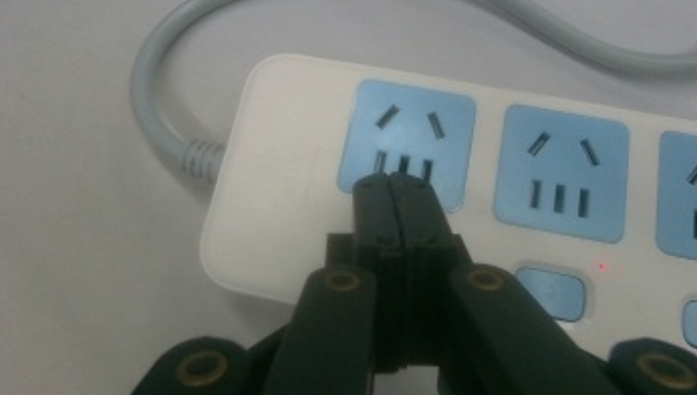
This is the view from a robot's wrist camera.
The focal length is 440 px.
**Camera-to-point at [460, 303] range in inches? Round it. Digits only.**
3

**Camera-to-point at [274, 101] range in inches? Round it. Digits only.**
5

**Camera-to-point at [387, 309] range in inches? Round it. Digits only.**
3

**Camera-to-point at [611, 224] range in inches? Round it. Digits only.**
4

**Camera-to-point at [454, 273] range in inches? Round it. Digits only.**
3

